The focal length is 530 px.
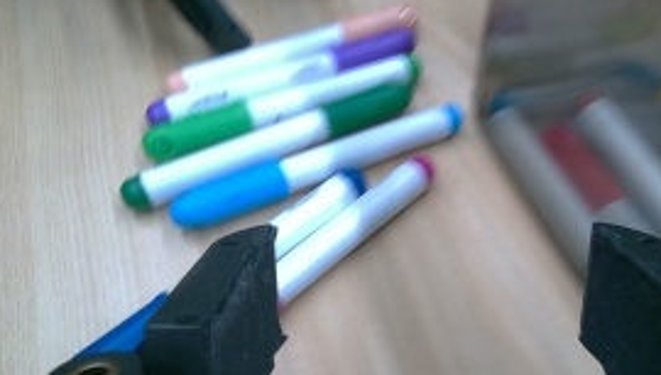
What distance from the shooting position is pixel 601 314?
92 mm

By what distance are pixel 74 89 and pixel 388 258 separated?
0.172m

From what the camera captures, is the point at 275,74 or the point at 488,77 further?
the point at 275,74

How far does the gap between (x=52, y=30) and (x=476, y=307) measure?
0.834 ft

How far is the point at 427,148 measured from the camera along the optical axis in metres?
0.251

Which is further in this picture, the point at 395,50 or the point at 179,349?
the point at 395,50

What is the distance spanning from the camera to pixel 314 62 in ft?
0.859

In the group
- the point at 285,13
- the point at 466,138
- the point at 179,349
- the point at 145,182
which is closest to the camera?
the point at 179,349

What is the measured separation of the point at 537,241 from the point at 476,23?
145 millimetres

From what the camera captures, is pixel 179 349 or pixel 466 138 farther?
pixel 466 138

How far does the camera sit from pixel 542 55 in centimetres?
19.5

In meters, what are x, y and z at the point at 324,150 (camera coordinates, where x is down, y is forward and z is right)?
(-0.015, 0.231, -0.002)

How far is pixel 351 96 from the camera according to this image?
0.250 meters

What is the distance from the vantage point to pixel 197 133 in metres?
0.236

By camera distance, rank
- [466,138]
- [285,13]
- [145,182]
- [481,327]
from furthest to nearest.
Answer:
[285,13]
[466,138]
[145,182]
[481,327]

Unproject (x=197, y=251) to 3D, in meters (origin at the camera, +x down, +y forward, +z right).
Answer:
(0.026, 0.219, -0.053)

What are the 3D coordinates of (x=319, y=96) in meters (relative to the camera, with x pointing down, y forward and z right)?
(-0.041, 0.251, -0.004)

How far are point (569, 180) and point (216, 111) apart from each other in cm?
15.2

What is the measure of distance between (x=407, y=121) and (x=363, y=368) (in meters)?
0.112

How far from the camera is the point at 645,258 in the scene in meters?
0.081

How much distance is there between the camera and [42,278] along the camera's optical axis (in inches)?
8.38

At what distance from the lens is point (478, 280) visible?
21.1cm

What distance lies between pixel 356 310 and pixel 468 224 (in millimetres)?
63
